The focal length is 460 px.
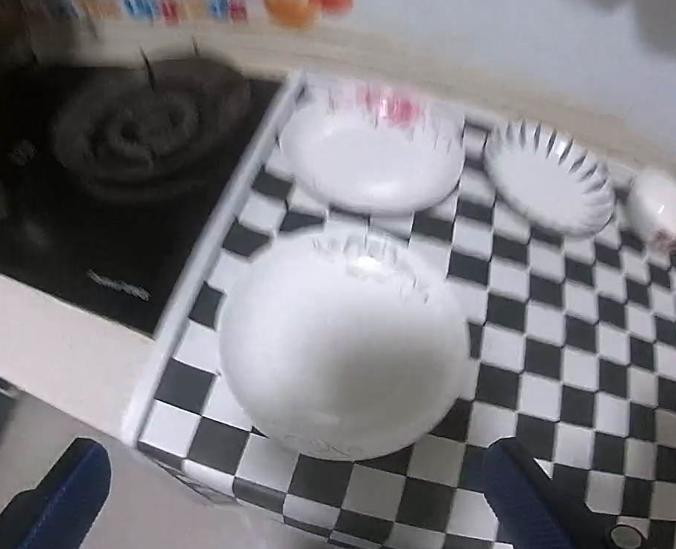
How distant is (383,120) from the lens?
1.908 feet

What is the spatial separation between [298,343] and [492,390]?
0.191 metres

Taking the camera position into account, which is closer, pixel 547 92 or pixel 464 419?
pixel 464 419

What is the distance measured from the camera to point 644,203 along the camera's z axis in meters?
0.503

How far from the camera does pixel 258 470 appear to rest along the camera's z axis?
1.155 feet

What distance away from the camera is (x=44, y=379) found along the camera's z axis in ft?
1.211

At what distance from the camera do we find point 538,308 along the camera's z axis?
460 millimetres

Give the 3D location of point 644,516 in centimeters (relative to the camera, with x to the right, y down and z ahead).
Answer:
(33.3, 24.3, 34.7)

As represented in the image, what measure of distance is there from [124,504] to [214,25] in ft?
3.702

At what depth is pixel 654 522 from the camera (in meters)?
0.340

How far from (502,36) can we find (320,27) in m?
0.247

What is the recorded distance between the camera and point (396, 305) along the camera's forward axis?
441 millimetres

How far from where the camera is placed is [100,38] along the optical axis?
60.8 centimetres

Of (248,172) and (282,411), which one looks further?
(248,172)

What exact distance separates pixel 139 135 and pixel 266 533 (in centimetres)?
96.7

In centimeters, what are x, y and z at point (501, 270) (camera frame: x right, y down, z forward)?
(18.1, -0.6, 48.0)

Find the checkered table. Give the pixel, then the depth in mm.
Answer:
[624, 397], 414 mm
